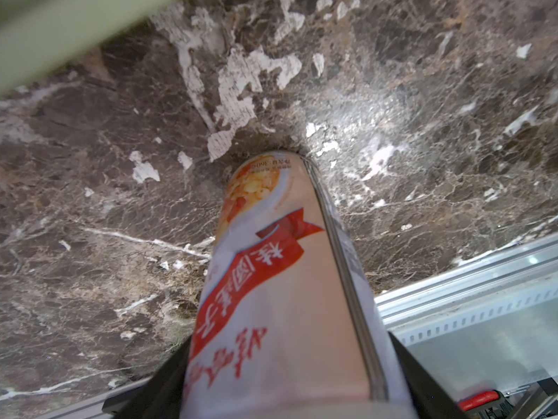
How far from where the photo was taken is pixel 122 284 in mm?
190

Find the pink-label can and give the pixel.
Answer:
[283, 291]

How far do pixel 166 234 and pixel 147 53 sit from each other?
101 mm

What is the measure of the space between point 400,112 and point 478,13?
49 millimetres

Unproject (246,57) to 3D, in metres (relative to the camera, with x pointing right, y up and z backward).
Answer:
(-0.015, 0.066, -0.110)

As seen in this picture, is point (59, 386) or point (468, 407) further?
point (468, 407)

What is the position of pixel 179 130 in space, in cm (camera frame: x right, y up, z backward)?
(-5.2, 3.8, -12.7)

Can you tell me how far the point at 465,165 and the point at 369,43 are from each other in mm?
106

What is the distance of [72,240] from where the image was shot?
162 millimetres

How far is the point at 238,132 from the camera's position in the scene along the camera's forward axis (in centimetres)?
13.0

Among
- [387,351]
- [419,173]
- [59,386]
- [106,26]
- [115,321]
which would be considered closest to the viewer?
[387,351]

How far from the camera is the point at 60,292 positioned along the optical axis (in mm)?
189

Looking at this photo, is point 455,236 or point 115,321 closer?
point 455,236

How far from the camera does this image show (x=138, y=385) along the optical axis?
294 millimetres

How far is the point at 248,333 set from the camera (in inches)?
2.40

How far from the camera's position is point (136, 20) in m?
0.098

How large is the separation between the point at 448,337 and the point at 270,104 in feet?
1.192

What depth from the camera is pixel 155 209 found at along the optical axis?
153 millimetres
